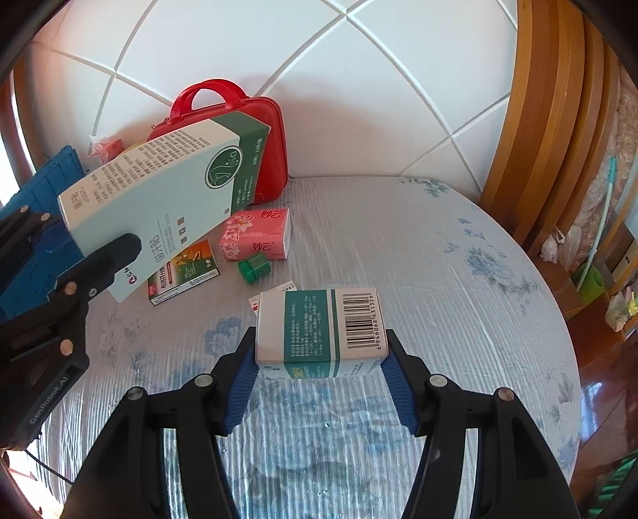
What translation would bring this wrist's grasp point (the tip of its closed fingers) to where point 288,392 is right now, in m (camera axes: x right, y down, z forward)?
(-0.039, 0.118, 0.152)

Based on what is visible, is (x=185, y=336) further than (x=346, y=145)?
No

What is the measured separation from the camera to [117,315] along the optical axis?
1.144 ft

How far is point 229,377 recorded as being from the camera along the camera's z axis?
0.08 metres

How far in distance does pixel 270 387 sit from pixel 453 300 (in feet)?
1.02

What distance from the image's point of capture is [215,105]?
0.38m

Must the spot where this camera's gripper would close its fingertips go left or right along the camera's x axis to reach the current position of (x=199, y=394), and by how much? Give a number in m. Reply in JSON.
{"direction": "left", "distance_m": 0.040}

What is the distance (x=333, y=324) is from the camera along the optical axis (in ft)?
0.34

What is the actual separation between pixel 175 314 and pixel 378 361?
371mm

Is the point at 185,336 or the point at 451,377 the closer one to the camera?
the point at 451,377

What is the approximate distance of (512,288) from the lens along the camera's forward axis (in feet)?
1.20

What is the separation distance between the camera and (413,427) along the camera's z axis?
2.45 inches

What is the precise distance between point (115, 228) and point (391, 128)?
62.7cm

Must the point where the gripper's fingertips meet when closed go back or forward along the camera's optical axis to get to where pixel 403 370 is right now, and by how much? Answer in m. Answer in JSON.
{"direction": "back", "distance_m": 0.046}

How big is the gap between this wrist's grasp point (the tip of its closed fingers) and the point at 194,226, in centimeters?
10.9

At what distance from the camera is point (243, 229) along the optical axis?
0.41 meters

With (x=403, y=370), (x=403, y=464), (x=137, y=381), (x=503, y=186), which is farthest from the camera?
(x=503, y=186)

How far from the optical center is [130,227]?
96 millimetres

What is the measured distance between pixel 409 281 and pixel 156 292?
0.44m

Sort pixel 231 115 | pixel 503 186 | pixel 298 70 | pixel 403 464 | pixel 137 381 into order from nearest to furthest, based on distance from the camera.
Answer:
pixel 231 115, pixel 403 464, pixel 137 381, pixel 298 70, pixel 503 186

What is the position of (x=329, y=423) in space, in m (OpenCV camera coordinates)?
(0.013, 0.184, 0.254)

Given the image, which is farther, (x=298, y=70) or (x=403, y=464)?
(x=298, y=70)

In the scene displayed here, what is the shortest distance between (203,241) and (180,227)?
335mm

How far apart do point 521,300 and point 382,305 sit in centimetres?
29.2

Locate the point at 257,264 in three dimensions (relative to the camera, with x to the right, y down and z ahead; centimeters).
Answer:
(-9.6, -0.8, 37.6)

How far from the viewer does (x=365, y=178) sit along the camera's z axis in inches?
24.06

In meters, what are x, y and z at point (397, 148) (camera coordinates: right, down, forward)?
(0.210, -0.324, 0.571)
